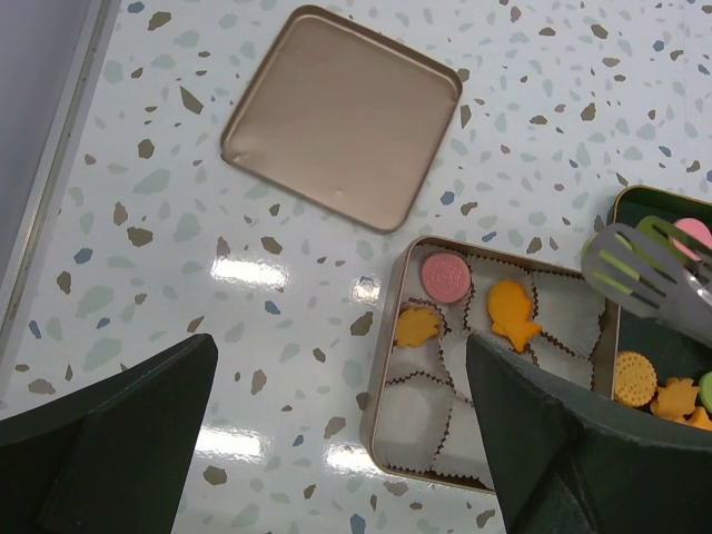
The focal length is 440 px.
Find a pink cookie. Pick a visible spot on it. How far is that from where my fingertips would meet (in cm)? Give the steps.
Where the fingertips would meet: pixel (339, 342), depth ≈ 14.8 cm
Pink cookie: pixel (446, 278), depth ≈ 37.1 cm
Ahead = object depth - fingertip depth = 37.1 - 14.8 = 22.3 cm
Right of the fingertips ≈ 7.9 cm
Down from the fingertips ≈ -1.8 cm
Total distance = √(ahead² + right² + down²) = √(22.3² + 7.9² + (-1.8)²) = 23.7 cm
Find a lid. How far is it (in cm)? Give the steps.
Location: (339, 119)
Edge pixels: (255, 76), (433, 157)
Span in the image = √((433 - 255)² + (157 - 76)²) = 196 px
Actual span ≈ 18.8 cm
Depth = focal length × actual span / span in the image = 440 × 18.8 / 196 = 42.2 cm
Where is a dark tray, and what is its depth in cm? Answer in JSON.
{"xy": [675, 355], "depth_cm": 40.7}
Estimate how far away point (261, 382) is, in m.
0.36
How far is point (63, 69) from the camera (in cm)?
41.8
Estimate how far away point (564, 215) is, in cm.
42.6
